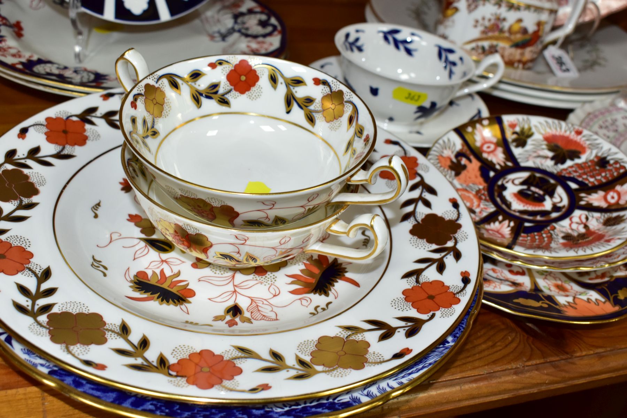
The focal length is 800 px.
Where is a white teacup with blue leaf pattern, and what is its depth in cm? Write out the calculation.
Pixel: (407, 71)
Endpoints: (341, 59), (496, 82)
Size in pixels = √((496 - 341)² + (82 - 59)²) = 157 px
True size ≈ 11.3 cm
Distance = focal length · true size / size in pixels = 800 · 11.3 / 157 = 57.6 cm
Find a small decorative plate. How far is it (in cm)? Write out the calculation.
Pixel: (433, 125)
Endpoints: (309, 65), (485, 116)
Size in pixels = √((485 - 309)² + (116 - 65)²) = 183 px
True size ≈ 13.4 cm
Distance = focal length · true size / size in pixels = 800 · 13.4 / 183 = 58.6 cm
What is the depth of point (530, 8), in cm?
59.2
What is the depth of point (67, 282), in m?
0.372
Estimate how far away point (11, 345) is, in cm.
35.1
